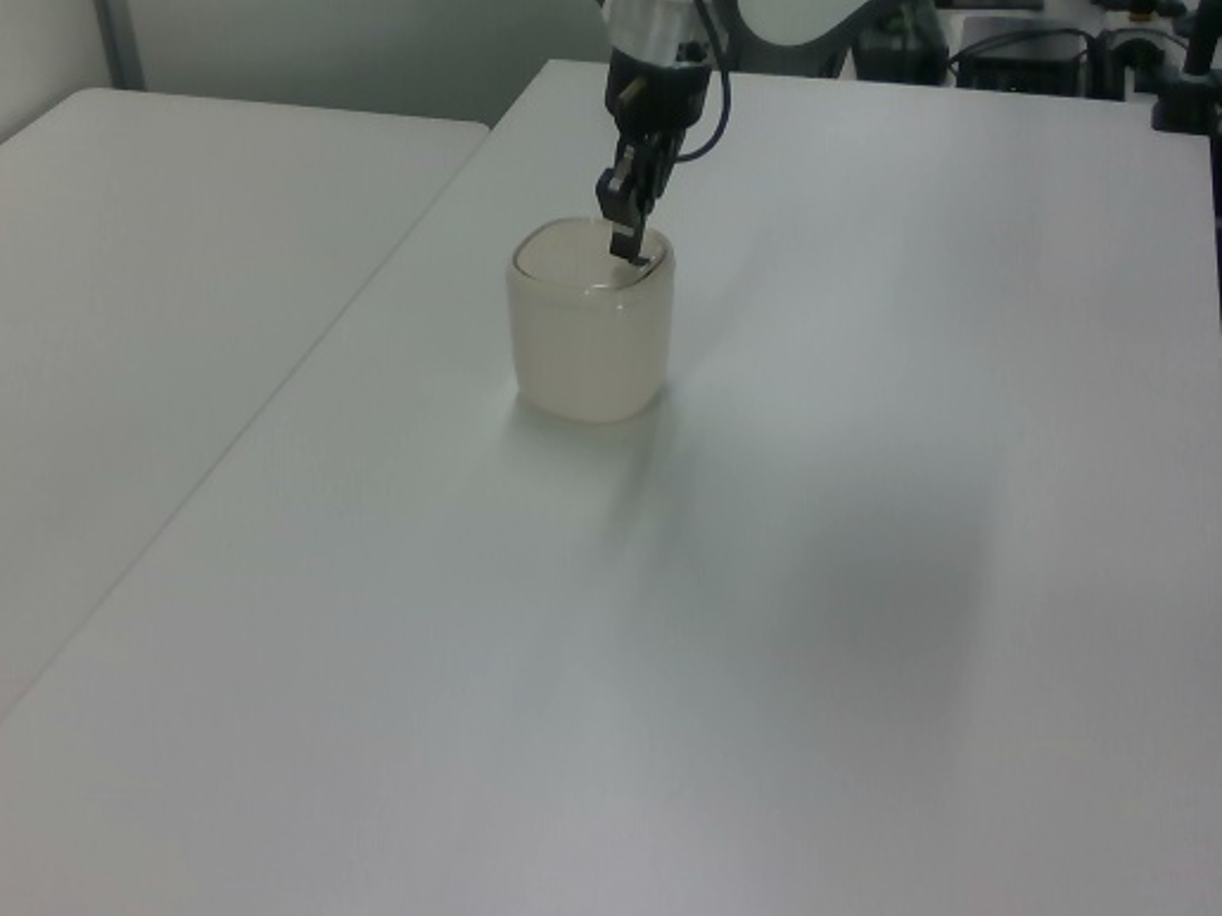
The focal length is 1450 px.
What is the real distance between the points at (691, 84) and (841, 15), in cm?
17.4
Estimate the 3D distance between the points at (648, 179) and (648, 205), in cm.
3.9
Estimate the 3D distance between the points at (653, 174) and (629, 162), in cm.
3.2
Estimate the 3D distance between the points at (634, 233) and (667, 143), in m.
0.078
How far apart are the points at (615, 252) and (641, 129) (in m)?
0.126
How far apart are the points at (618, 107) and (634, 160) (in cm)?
4.0
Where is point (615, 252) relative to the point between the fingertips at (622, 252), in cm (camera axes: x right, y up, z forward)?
-0.7, -0.2, -1.1
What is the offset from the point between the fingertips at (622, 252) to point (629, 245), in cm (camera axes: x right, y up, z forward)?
0.4, 0.3, -1.9
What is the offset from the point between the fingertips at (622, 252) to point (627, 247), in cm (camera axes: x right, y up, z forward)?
0.1, 0.1, -2.1
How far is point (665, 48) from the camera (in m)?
1.007
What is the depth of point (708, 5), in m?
0.989
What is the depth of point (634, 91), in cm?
104.2
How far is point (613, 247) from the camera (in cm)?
115.2
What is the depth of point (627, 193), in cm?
106.3
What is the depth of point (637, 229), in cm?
114.0
